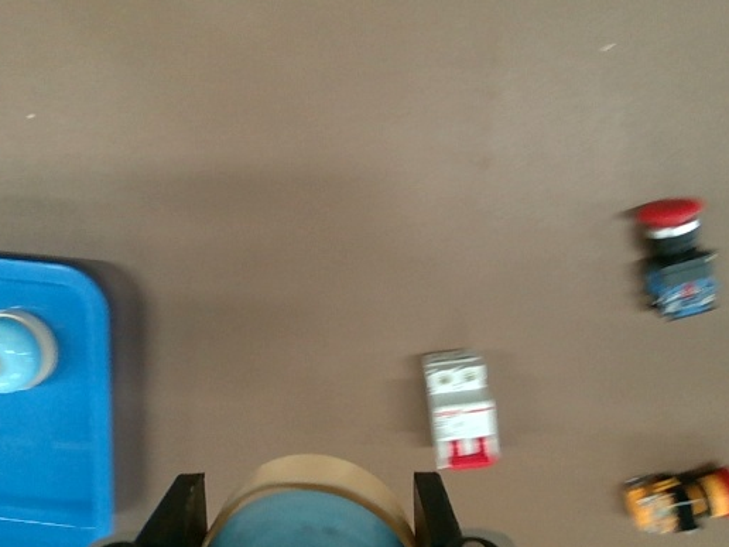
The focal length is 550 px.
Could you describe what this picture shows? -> Looking down on a brownish surface, it shows a blue tray with a round light blue item in it, a few small electrical-looking parts on the right, and gripper fingers around a rounded blue object with a tan rim at the bottom edge.
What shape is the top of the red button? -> It's round, like a mushroom cap.
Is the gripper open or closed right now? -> It's open, with its two dark fingers spread apart.
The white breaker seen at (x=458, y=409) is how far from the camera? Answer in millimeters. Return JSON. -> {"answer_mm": 360}
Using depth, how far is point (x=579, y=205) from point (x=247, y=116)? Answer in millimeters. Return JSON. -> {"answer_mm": 244}
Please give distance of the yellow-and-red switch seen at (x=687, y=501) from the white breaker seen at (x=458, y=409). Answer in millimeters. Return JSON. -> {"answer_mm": 205}
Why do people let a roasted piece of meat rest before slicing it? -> Resting helps the meat hold on to its juices when it's cut.
